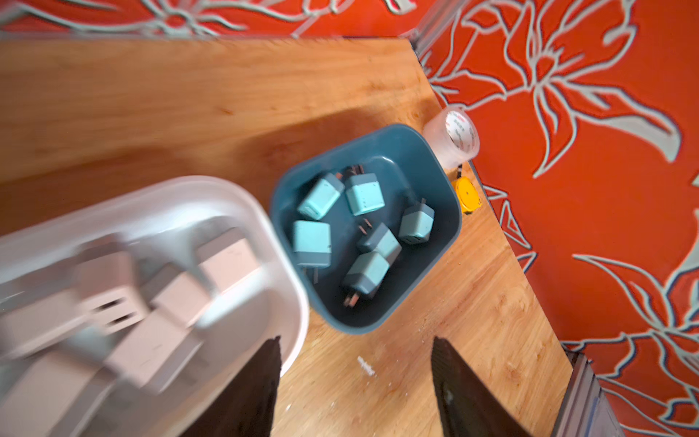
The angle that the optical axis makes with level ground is 58°.
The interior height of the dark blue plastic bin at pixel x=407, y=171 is 6 centimetres.
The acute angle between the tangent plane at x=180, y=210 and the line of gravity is 12°.
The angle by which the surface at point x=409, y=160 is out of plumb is 5°.
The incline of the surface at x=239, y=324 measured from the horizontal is 1°.
